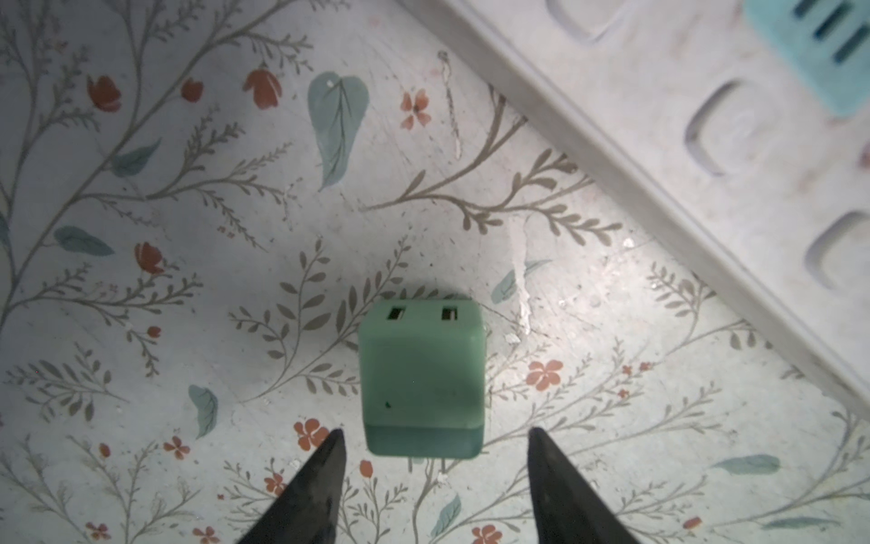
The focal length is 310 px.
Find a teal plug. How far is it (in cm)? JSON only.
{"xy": [421, 338], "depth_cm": 9.3}
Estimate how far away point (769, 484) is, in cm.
12.9
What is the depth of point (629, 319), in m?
0.112
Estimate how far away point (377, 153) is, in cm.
10.2
